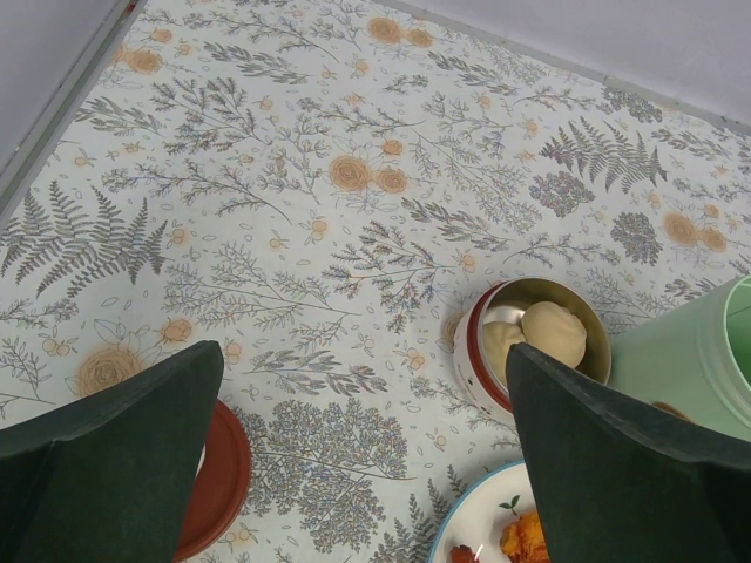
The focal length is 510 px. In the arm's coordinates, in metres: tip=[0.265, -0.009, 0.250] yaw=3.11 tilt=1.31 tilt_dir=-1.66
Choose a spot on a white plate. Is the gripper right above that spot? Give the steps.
White plate: at (478, 519)
Spot straight below the gripper: (303, 449)
Error right in the image ≈ 0.129 m
Error up in the image ≈ -0.046 m
Image right, in the arm's axes = (cos(yaw), sin(yaw)) = (cos(3.11), sin(3.11)) = (-1.000, 0.032)
Image up, in the arm's axes = (-sin(yaw), cos(yaw)) = (-0.032, -1.000)
Move = error right × image right + error up × image up = 0.129 × (-1.000, 0.032) + (-0.046) × (-0.032, -1.000) = (-0.128, 0.050) m
New position = tip + move = (0.265, -0.009) + (-0.128, 0.050) = (0.137, 0.041) m
Length of the move = √((-0.128)² + 0.050²) = 0.137 m
Lined up (within 0.02 m)? 0.137 ≥ 0.02, so no
